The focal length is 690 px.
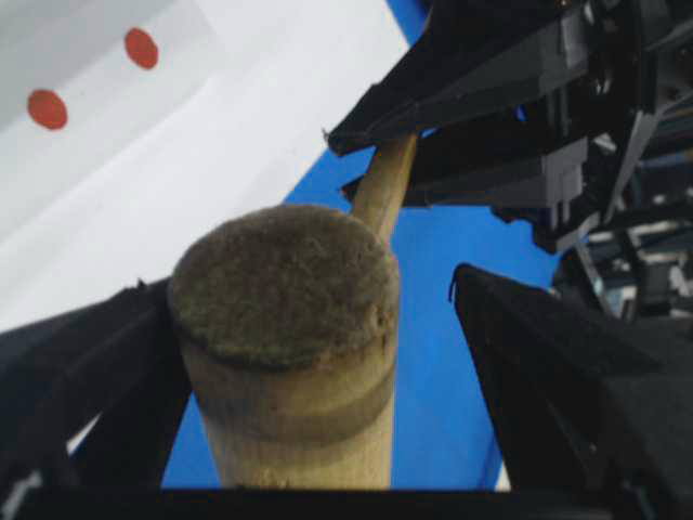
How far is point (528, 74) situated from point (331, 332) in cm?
10.4

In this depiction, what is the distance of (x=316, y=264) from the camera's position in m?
0.121

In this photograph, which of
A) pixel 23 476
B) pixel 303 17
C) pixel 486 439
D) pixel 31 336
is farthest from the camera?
pixel 486 439

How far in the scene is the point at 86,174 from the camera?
0.300 m

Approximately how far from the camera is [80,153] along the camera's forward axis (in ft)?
0.948

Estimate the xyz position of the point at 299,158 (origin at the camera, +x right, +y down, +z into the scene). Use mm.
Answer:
(-22, -61, 431)

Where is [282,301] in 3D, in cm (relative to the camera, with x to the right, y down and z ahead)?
(-0.9, 0.7, 11.4)

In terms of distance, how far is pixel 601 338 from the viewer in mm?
107

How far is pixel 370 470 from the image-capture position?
0.138 metres

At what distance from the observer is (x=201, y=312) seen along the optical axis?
4.50 inches

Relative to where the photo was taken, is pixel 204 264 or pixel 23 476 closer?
pixel 23 476

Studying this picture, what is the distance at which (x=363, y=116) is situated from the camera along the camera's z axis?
18.8cm

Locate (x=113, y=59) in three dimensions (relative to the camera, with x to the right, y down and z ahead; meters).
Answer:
(-0.100, -0.089, 0.311)

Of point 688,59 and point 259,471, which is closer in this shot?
point 259,471

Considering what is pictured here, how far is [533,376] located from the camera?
4.50 inches

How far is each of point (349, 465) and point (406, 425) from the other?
1.167 ft

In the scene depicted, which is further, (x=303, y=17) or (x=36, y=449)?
(x=303, y=17)

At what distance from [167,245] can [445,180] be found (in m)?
0.172

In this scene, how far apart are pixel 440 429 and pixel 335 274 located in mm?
413

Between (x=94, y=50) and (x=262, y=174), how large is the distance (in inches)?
4.93

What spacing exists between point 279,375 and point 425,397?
0.407 metres

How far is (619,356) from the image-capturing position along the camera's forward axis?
0.324ft

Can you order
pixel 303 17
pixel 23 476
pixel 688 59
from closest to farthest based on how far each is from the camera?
pixel 23 476 → pixel 688 59 → pixel 303 17
